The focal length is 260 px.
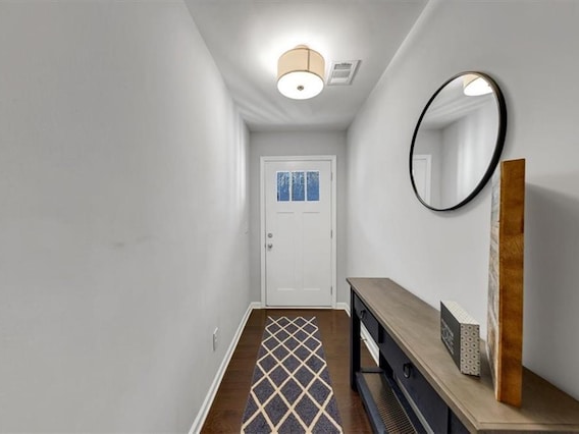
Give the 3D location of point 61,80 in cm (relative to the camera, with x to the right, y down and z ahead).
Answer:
(-58, -34, 66)

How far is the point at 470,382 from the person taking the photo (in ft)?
2.60

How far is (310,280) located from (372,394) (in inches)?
74.8

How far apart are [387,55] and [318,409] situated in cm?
248

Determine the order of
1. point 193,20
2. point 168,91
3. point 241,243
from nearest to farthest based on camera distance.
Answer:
1. point 168,91
2. point 193,20
3. point 241,243

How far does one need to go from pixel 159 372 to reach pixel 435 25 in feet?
7.04

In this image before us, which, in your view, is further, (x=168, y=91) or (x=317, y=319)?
(x=317, y=319)

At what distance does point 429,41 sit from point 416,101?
308 mm

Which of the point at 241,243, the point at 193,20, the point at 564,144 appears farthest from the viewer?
the point at 241,243

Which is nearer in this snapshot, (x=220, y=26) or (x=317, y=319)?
(x=220, y=26)

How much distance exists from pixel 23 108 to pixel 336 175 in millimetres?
3173

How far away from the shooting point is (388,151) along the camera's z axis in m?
2.06

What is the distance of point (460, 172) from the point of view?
121 cm

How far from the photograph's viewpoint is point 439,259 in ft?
4.51

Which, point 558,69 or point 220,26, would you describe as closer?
point 558,69

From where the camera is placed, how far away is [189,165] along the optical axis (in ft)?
4.90

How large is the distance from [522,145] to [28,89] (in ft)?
4.60

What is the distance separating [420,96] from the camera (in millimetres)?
1576

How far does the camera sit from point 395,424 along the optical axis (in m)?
1.44

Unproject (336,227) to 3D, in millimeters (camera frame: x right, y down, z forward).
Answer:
(625, 142, 3504)

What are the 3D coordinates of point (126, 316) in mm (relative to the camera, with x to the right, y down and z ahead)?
(-568, 347, 914)

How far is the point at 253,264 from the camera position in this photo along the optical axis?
357cm

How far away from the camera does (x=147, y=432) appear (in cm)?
103
